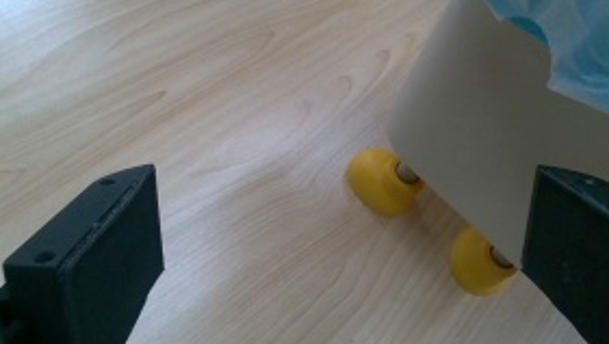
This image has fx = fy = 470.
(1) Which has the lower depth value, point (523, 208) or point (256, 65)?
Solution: Point (523, 208) is the nearer one.
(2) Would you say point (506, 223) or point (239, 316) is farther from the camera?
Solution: Point (239, 316) sits farther back.
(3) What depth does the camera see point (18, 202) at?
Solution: About 23.7 cm from the camera.
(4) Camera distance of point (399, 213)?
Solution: About 28.9 cm.
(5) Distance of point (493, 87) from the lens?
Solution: That's 17.1 cm.
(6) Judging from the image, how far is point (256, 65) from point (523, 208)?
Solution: I get 20.2 cm.
